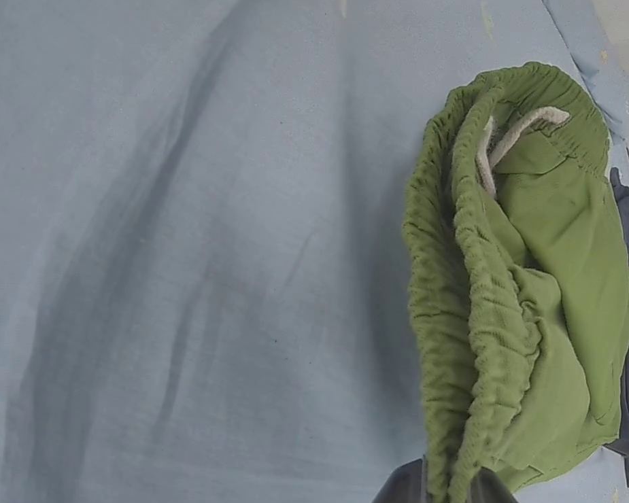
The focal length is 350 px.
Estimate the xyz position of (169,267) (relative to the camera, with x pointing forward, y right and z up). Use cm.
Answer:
(10.5, -4.2, -0.4)

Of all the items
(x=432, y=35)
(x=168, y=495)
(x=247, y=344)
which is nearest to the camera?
(x=168, y=495)

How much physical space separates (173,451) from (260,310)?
1.94 inches

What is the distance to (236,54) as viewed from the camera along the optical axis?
126 millimetres

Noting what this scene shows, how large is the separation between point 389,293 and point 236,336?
0.227 feet

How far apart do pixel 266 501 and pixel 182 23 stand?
6.22 inches

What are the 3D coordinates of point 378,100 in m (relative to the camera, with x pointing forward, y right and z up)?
(0.167, 0.028, 0.074)

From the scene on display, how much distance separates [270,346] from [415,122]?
0.448 ft

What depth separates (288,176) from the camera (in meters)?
0.133

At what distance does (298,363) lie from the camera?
0.121 m

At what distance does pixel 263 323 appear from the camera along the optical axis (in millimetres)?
117

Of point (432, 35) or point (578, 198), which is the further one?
point (432, 35)

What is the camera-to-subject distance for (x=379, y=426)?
0.436 feet

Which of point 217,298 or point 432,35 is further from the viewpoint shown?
point 432,35

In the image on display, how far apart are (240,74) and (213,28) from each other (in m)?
0.020

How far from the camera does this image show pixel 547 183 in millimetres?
148

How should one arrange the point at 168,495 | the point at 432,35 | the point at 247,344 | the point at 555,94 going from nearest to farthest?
the point at 168,495 → the point at 247,344 → the point at 555,94 → the point at 432,35

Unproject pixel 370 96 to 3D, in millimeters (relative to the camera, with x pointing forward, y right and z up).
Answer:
(163, 23, 74)

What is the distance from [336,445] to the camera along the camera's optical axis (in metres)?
0.121

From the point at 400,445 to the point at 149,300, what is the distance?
0.112 m

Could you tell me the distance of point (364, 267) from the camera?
0.476 feet

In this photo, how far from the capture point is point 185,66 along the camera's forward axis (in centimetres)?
11.4

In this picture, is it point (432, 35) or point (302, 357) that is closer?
point (302, 357)
